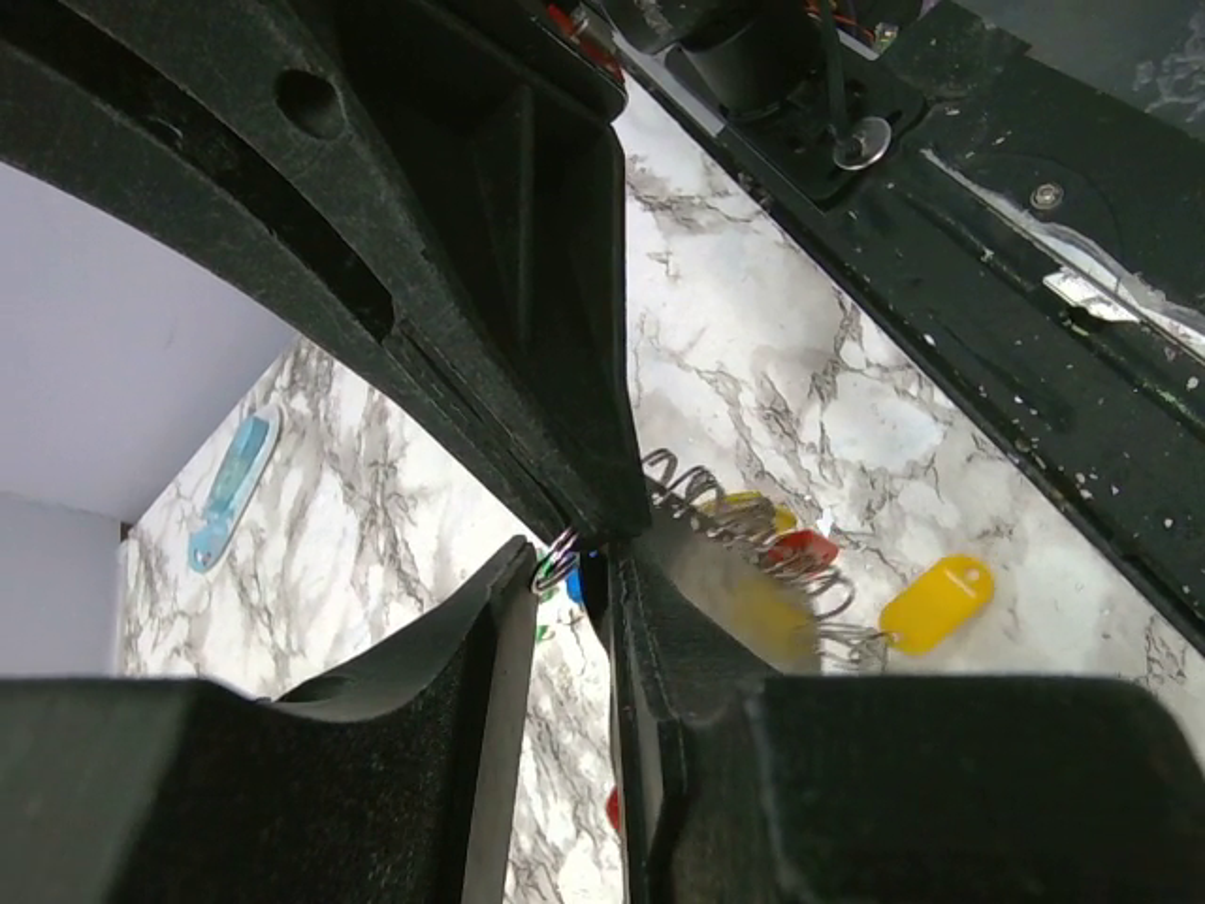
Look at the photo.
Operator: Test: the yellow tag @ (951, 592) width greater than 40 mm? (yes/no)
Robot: no
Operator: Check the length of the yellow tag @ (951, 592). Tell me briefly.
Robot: Estimated 46 mm.
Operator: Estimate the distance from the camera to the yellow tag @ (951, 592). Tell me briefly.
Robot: Roughly 279 mm.
